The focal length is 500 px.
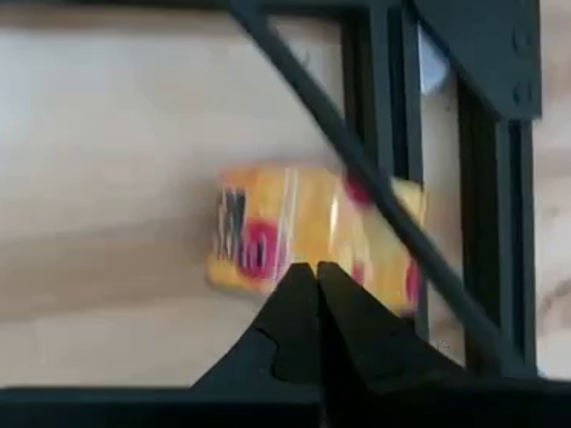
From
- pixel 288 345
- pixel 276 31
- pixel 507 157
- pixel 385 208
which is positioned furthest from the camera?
pixel 507 157

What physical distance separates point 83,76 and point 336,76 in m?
0.091

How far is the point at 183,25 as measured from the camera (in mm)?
165

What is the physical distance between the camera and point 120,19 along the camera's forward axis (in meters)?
0.156

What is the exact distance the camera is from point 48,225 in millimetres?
151

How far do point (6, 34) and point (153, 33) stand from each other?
4.4 centimetres

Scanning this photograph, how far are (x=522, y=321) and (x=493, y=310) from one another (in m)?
0.015

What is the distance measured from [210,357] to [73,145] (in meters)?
0.087

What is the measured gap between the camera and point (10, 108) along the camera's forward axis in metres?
0.144

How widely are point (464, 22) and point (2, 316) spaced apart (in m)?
0.185

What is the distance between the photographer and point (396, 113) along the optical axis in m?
0.181

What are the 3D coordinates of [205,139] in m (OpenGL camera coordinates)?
(-0.028, 0.026, -0.172)

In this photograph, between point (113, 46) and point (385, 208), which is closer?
point (385, 208)

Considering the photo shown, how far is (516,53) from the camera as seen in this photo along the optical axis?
7.61 inches

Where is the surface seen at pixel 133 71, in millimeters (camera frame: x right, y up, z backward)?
(-50, 47, -159)

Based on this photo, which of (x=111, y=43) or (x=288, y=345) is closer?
(x=288, y=345)

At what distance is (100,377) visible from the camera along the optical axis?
162 millimetres

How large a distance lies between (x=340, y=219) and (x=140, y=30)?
0.307ft

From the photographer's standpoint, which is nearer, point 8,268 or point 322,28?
point 8,268

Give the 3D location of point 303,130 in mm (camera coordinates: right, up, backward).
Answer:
(7, 32, -188)

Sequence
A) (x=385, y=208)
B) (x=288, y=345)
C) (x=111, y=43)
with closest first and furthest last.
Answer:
(x=288, y=345) → (x=385, y=208) → (x=111, y=43)

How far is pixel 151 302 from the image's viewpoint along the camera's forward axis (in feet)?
0.549

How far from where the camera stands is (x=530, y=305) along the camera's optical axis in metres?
0.212
